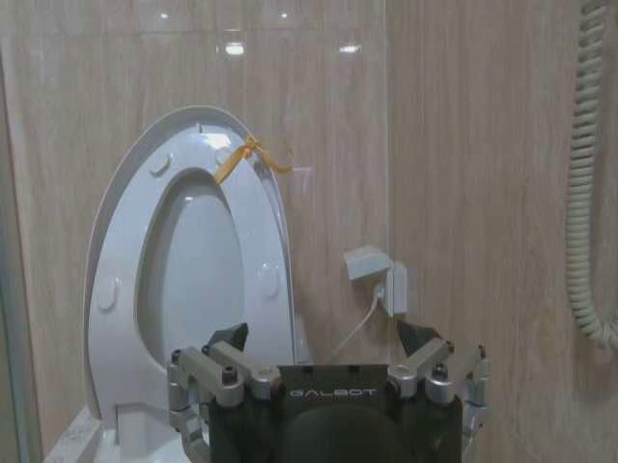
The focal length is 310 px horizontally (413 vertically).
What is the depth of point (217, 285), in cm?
63.4
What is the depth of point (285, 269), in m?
0.57
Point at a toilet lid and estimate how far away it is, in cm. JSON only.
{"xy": [189, 262], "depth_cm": 63.3}
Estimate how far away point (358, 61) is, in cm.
91.0
